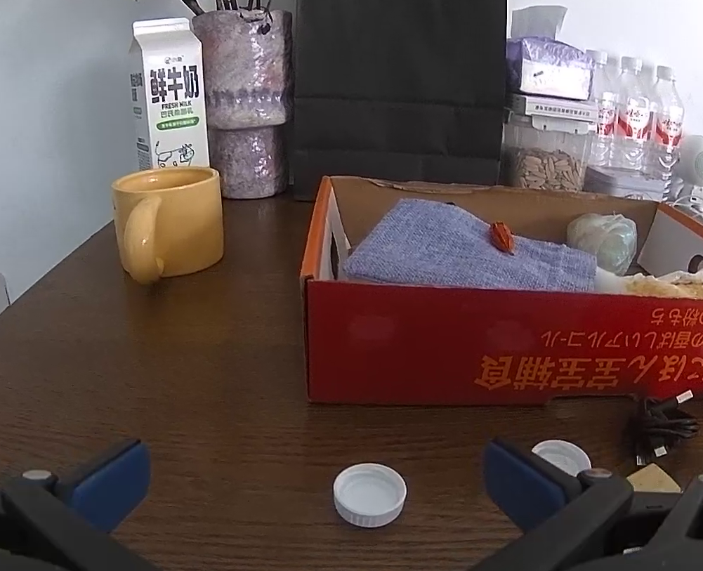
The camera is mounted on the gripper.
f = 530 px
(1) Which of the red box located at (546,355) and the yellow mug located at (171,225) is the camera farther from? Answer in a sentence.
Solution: Between the red box located at (546,355) and the yellow mug located at (171,225), the one lying at greater depth is the yellow mug.
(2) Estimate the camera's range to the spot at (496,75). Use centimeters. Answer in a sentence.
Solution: The camera is separated from the spot at (496,75) by 58.2 centimeters.
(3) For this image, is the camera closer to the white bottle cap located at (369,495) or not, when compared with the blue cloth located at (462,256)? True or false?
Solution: true
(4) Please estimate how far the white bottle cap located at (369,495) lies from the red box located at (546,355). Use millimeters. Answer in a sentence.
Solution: From the white bottle cap located at (369,495) to the red box located at (546,355) it is 118 millimeters.
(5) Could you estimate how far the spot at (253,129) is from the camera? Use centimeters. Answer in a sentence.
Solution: The spot at (253,129) appears at a camera distance of 62.3 centimeters.
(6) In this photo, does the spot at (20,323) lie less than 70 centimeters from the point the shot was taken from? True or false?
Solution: true
